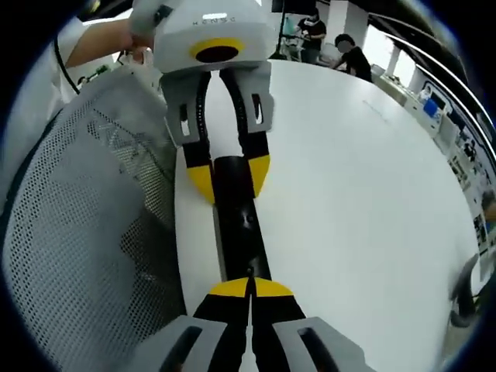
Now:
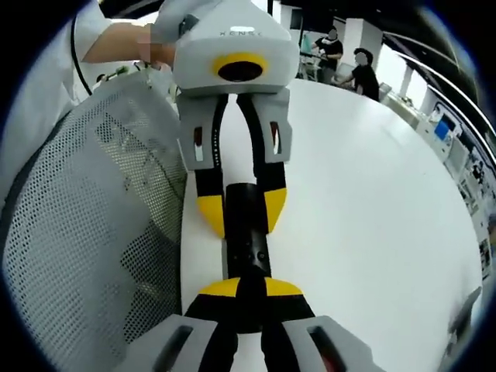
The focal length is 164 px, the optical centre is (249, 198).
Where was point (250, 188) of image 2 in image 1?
[236, 160]
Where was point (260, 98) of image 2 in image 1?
[241, 72]
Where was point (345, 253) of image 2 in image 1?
[335, 216]
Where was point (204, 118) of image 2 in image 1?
[188, 95]
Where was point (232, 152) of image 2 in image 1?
[218, 131]
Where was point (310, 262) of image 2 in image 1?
[300, 225]
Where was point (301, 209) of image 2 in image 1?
[287, 177]
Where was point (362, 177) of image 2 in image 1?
[347, 147]
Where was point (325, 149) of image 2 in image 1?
[308, 123]
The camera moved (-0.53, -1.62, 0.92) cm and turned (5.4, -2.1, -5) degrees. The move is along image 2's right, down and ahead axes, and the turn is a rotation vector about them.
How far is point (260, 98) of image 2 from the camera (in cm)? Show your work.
In image 1: (241, 72)
Lens distortion: too large to triangulate
Depth by eye ~ 11.2 cm
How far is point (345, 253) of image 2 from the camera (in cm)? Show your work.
In image 1: (335, 216)
Lens distortion: too large to triangulate
Depth by eye ~ 15.2 cm
